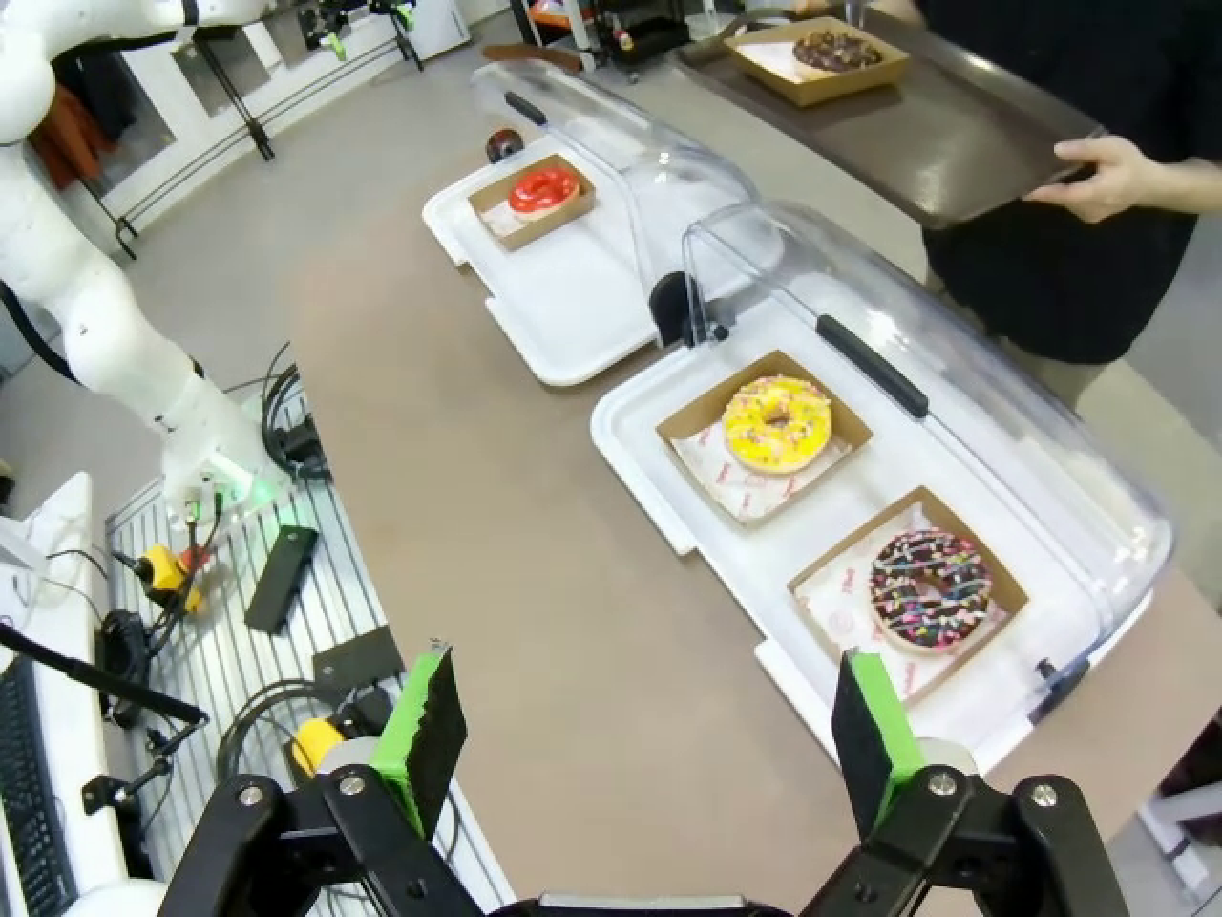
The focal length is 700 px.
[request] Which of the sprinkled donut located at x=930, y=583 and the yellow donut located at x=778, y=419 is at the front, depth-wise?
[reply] The sprinkled donut.
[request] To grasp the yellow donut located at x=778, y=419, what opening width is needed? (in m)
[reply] 0.091 m.
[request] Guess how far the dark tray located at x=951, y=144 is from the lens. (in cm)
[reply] 47.3 cm.
